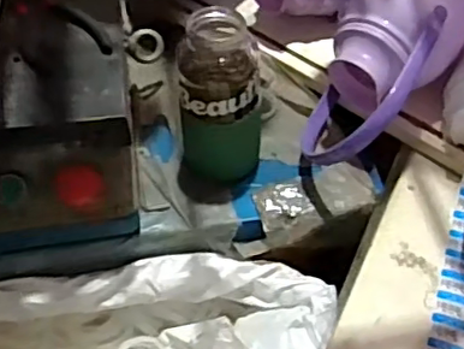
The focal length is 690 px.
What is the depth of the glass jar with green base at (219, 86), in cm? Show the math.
Edges: (214, 7), (225, 185)
Actual size ~ 19.0 cm
Apparent size = sqrt((225 - 214)**2 + (185 - 7)**2) = 178 px
Depth = focal length * actual size / apparent size = 690 * 19.0 / 178 = 73.7 cm
